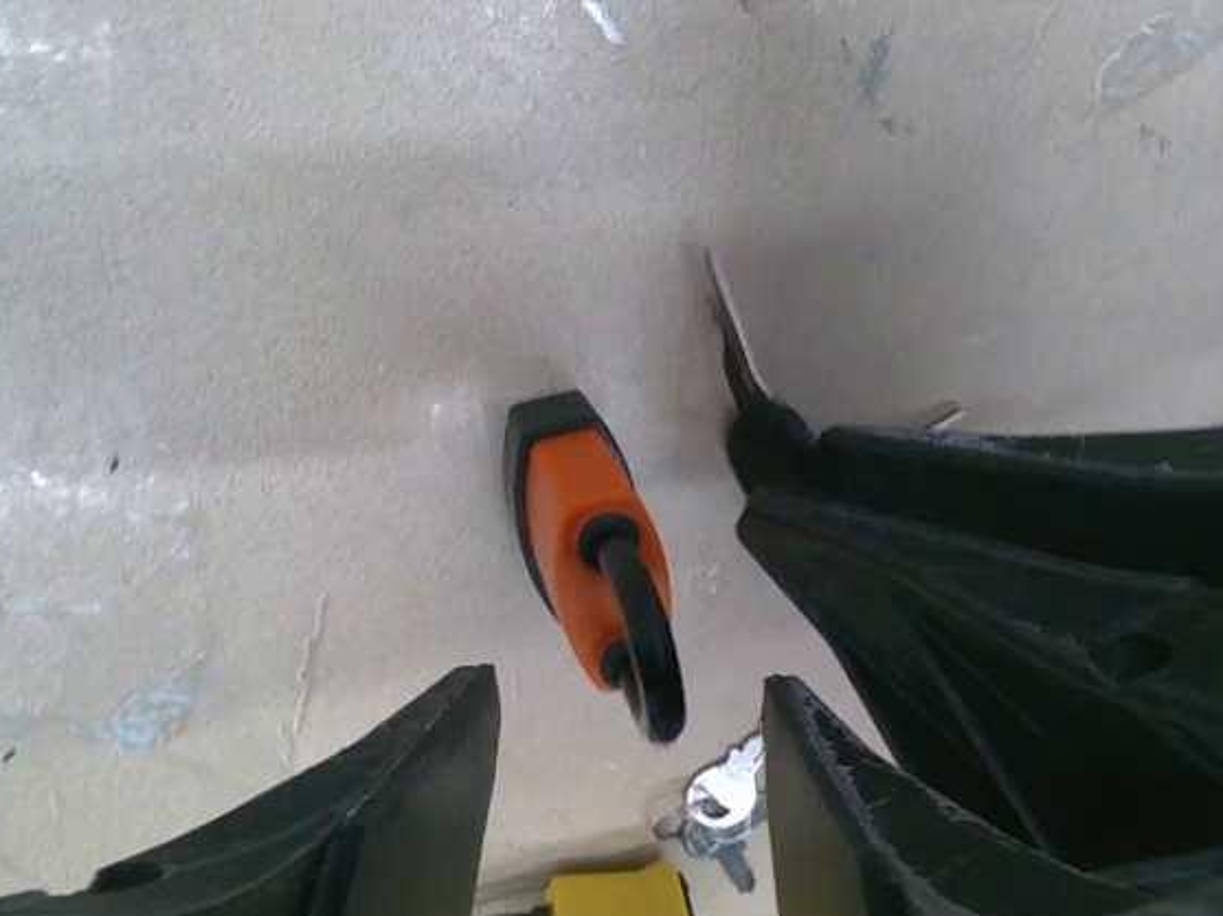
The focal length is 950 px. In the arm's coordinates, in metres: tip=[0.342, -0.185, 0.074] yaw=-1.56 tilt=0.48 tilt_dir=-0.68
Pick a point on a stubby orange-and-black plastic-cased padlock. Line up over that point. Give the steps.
Stubby orange-and-black plastic-cased padlock: pixel (582, 517)
Going straight down, the gripper lands at: (627, 690)
Gap right in the image: about -0.002 m
Gap up in the image: about 0.021 m
Image right, in the arm's axes = (cos(yaw), sin(yaw)) = (cos(-1.56), sin(-1.56)) = (0.011, -1.000)
Image up, in the arm's axes = (-sin(yaw), cos(yaw)) = (1.000, 0.011)
Move = gap right * image right + gap up * image up = -0.002 * (0.011, -1.000) + 0.021 * (1.000, 0.011) = (0.021, 0.002) m
Goal = tip + move = (0.342, -0.185) + (0.021, 0.002) = (0.363, -0.183) m
Distance to move = sqrt(0.021^2 + 0.002^2) = 0.021 m
Lined up already (within 0.02 m)? 0.021 >= 0.02, so no
